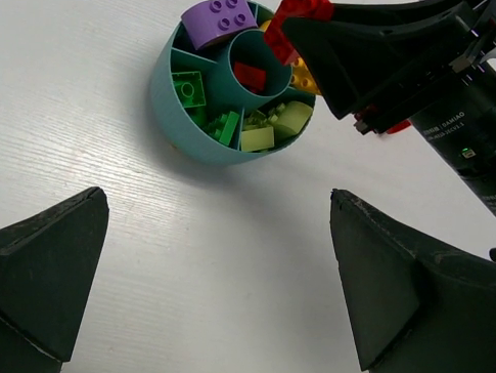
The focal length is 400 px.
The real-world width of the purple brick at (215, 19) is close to 3.2 centimeters.
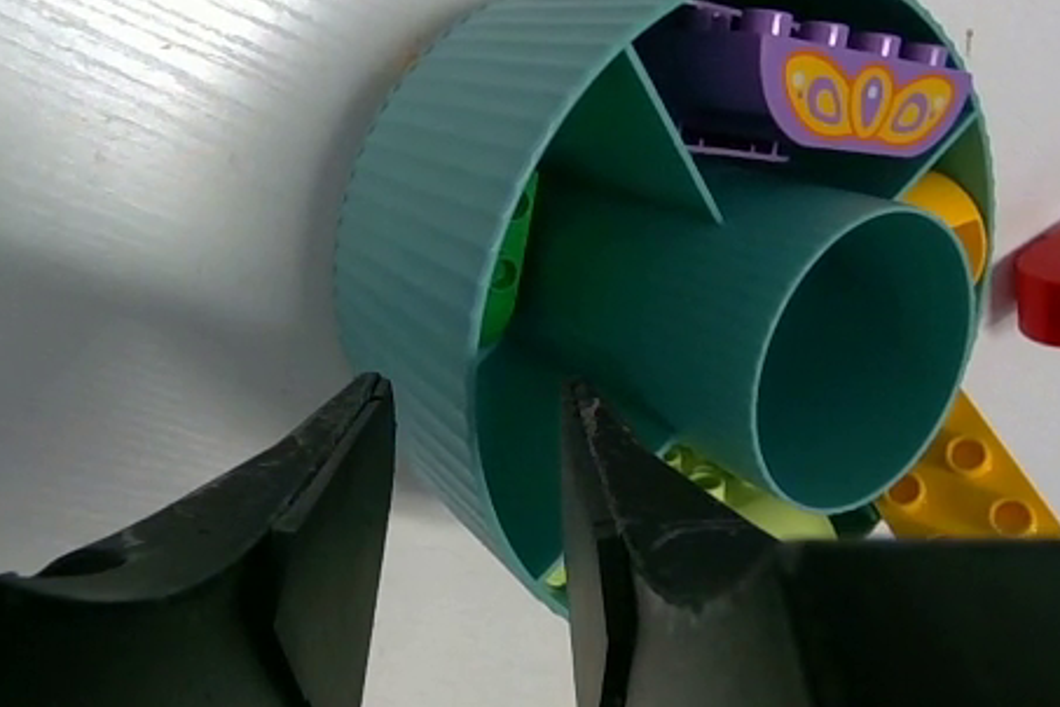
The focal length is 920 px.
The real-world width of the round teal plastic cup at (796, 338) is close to 5.7 centimeters.
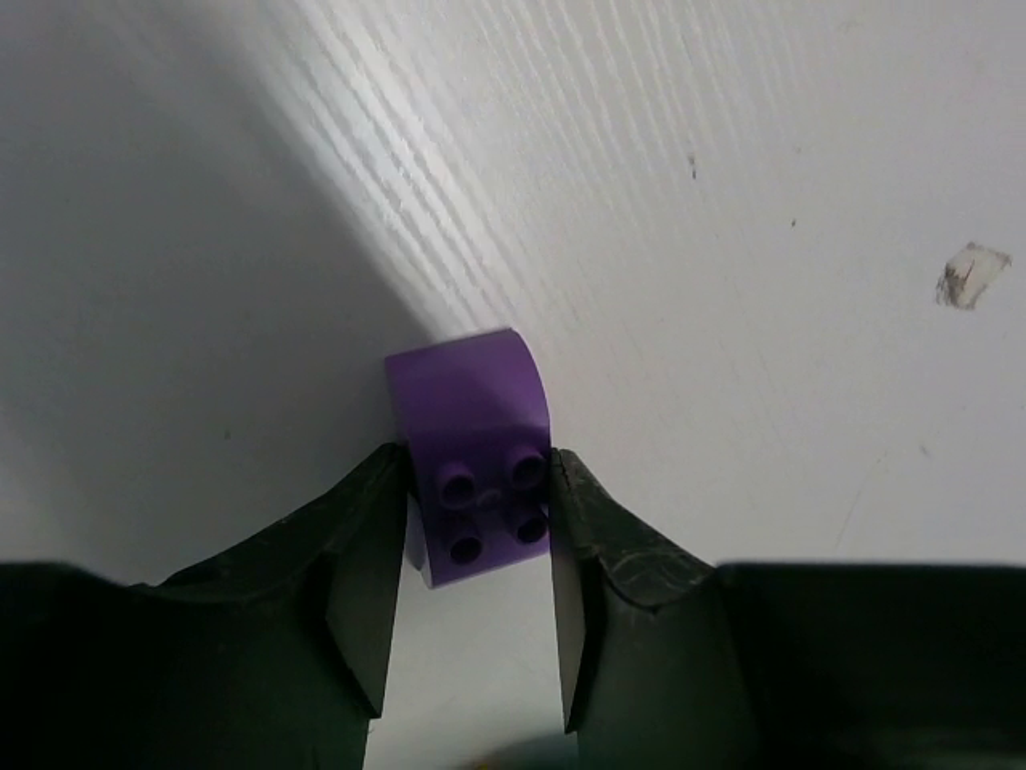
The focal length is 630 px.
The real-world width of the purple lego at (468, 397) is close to 2.9 centimeters.
